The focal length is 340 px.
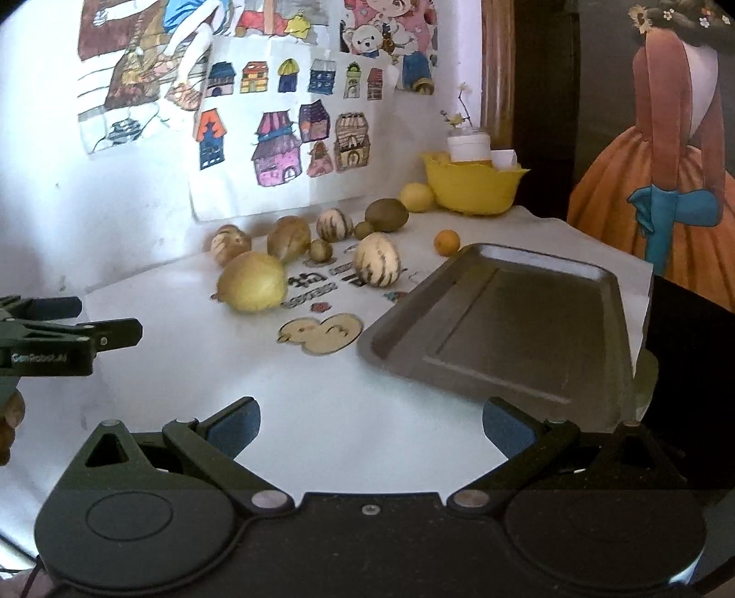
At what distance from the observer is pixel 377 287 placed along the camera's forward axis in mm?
365

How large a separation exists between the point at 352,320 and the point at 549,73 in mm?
867

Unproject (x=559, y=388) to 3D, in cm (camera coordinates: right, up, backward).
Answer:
(14.1, -6.4, -21.8)

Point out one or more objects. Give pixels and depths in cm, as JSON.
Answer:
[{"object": "tray", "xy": [505, 331], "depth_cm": 28.8}]

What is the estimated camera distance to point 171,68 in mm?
309

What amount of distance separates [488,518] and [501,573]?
1.3 cm

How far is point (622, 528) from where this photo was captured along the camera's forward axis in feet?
0.119

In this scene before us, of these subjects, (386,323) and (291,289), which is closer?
(386,323)

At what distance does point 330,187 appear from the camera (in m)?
0.547

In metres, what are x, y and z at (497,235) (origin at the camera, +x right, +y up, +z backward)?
(0.212, 0.106, -0.531)

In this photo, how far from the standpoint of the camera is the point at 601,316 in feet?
0.973

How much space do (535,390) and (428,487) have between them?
11.0 centimetres

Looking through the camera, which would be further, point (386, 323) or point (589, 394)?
point (386, 323)

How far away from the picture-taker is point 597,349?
9.91 inches

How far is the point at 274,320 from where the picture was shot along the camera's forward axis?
1.000 ft

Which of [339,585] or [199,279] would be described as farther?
[199,279]

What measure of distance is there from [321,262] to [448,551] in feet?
1.298

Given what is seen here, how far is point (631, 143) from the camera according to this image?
589mm
